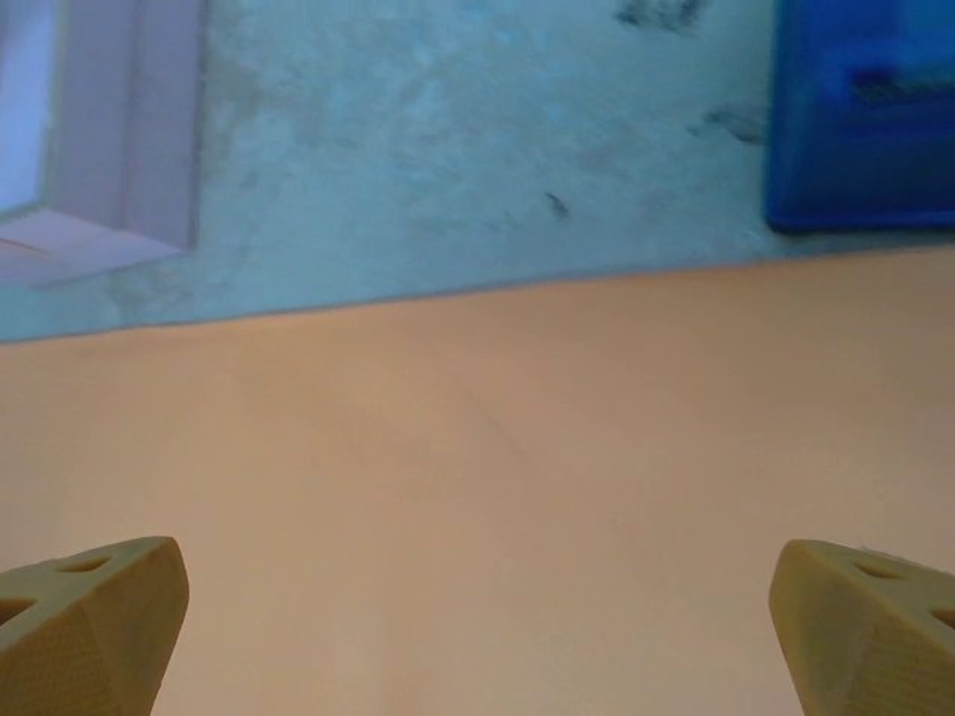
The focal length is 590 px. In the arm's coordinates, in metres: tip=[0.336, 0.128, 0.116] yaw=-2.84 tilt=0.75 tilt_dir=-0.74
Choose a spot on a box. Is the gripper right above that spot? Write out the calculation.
Box: at (105, 134)
Going straight down, the gripper lands at: (620, 510)
Offset right in the picture ≈ -0.206 m
Offset up in the picture ≈ 0.155 m
Picture right, in the arm's axes = (cos(yaw), sin(yaw)) = (cos(-2.84), sin(-2.84)) = (-0.955, -0.297)
Picture up, in the arm's axes = (-sin(yaw), cos(yaw)) = (0.297, -0.955)
Move = offset right · picture right + offset up · picture up = -0.206 · (-0.955, -0.297) + 0.155 · (0.297, -0.955) = (0.243, -0.087) m
Goal = tip + move = (0.336, 0.128) + (0.243, -0.087) = (0.579, 0.041) m
Length of the move = √(0.243² + (-0.087)²) = 0.258 m
Lined up (within 0.02 m)? 0.258 ≥ 0.02, so no
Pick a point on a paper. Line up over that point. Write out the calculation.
Paper: at (478, 478)
Going straight down, the gripper lands at: (620, 510)
Offset right in the picture ≈ -0.050 m
Offset up in the picture ≈ 0.009 m
Picture right, in the arm's axes = (cos(yaw), sin(yaw)) = (cos(-2.84), sin(-2.84)) = (-0.955, -0.297)
Picture up, in the arm's axes = (-sin(yaw), cos(yaw)) = (0.297, -0.955)
Move = offset right · picture right + offset up · picture up = -0.050 · (-0.955, -0.297) + 0.009 · (0.297, -0.955) = (0.050, 0.006) m
Goal = tip + move = (0.336, 0.128) + (0.050, 0.006) = (0.386, 0.134) m
Length of the move = √(0.050² + 0.006²) = 0.050 m
Lined up already (within 0.02 m)? 0.050 ≥ 0.02, so no
